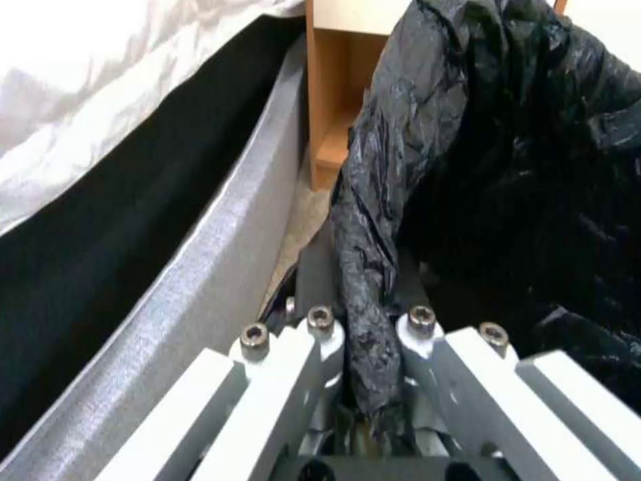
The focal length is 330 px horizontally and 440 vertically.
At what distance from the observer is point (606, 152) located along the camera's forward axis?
6.03 inches

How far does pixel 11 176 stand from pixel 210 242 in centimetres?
21.9

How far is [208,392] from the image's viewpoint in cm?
7.5

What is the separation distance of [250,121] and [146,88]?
273 mm

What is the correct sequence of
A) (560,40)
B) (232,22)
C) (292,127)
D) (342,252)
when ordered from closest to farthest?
(342,252) < (560,40) < (232,22) < (292,127)

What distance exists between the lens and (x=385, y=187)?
11.9 centimetres

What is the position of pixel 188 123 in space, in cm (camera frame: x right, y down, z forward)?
(-16.5, -11.0, 41.1)

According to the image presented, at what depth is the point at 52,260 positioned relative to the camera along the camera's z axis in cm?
27.6

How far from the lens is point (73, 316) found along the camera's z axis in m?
0.306

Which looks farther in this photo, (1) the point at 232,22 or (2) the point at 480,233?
(1) the point at 232,22

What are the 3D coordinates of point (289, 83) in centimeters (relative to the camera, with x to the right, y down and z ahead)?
(-6.2, -23.9, 66.6)

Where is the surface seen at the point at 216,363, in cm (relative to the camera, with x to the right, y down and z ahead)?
(-2.6, 2.3, 8.3)

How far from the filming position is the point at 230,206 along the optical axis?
1.511 ft

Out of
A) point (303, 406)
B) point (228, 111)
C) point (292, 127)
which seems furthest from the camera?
point (292, 127)

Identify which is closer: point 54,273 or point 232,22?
point 54,273

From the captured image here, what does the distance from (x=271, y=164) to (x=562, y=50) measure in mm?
436

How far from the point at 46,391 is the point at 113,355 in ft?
0.179

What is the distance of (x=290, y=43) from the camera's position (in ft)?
2.315

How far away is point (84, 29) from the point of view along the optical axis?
23.0cm

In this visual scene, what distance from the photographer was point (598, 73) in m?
0.146

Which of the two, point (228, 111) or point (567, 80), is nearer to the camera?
point (567, 80)

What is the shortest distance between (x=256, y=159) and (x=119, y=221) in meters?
0.235

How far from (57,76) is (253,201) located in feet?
0.915
